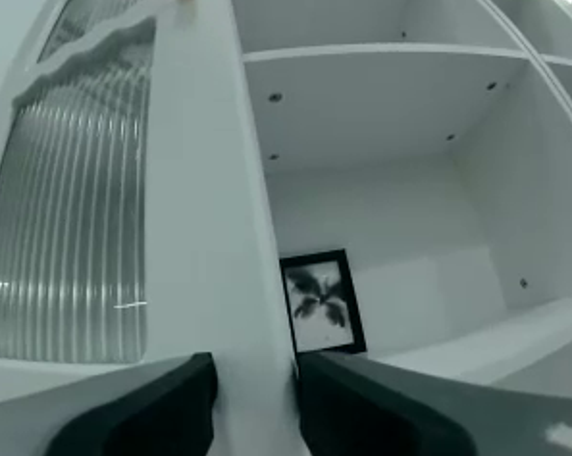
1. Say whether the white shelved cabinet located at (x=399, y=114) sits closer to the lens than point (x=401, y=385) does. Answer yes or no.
no
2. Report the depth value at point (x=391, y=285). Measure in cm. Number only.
43.3
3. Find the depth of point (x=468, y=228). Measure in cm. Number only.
47.1
